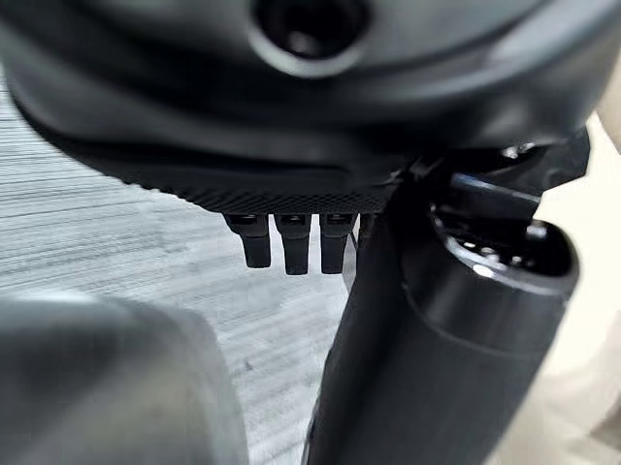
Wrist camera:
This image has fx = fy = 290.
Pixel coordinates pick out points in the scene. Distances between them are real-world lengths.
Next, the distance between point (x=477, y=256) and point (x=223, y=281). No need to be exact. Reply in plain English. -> I'd say 61 centimetres.
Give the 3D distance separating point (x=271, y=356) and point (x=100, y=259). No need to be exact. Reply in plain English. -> ~37 centimetres
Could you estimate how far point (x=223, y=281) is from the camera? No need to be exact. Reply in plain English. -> The camera is 61 centimetres from point (x=223, y=281).
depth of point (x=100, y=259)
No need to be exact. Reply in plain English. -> Depth: 55 centimetres.
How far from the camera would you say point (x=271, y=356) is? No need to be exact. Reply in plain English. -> The camera is 62 centimetres from point (x=271, y=356).
